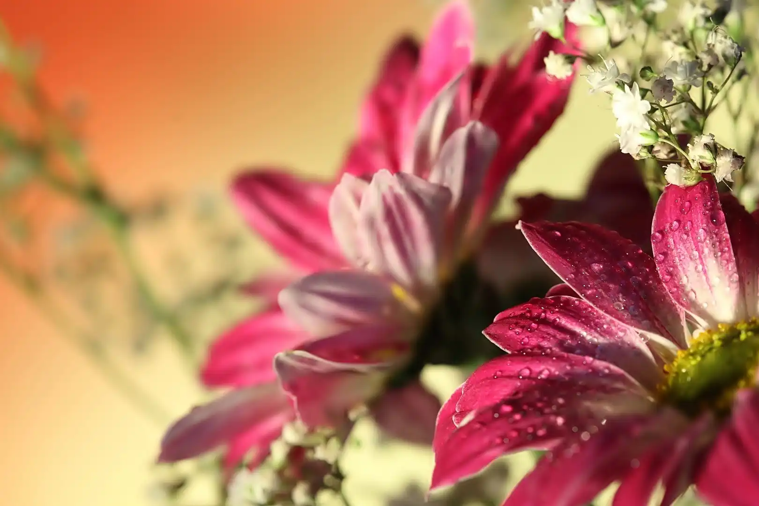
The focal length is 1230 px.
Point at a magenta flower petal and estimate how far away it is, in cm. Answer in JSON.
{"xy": [531, 418], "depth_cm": 12.3}
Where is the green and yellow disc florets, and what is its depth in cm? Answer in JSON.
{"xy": [719, 365], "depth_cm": 13.1}
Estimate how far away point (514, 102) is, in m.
0.157
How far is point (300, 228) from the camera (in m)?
0.183
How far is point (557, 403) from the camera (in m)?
0.125
